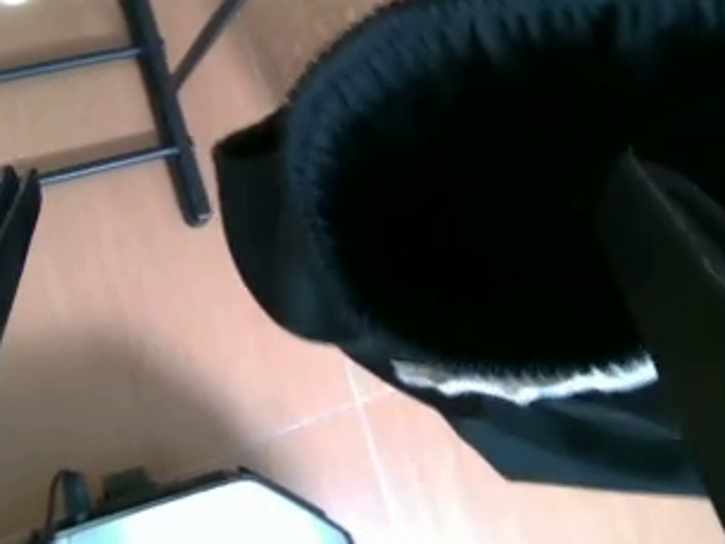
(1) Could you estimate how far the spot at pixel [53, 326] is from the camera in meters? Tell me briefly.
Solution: I'd estimate 1.103 m.
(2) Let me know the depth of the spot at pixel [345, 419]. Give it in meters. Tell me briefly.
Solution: Estimated at 1.291 m.
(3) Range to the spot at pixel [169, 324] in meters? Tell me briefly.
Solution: Depth: 1.181 m.
